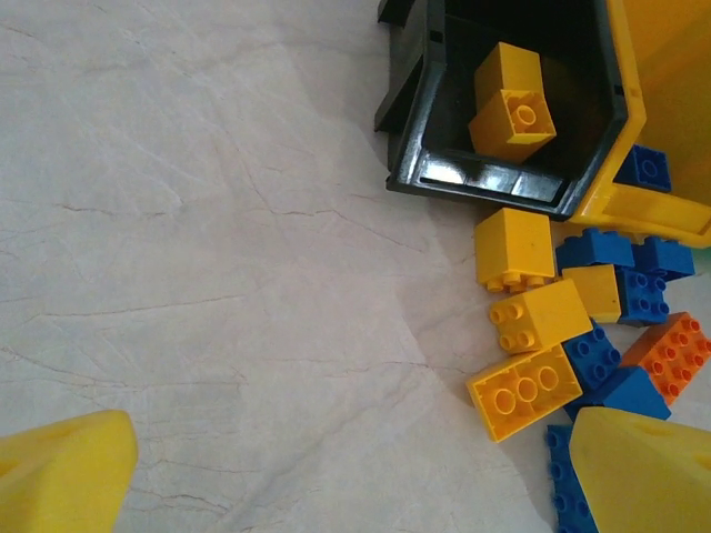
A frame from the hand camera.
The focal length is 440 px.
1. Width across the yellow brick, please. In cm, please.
3.5
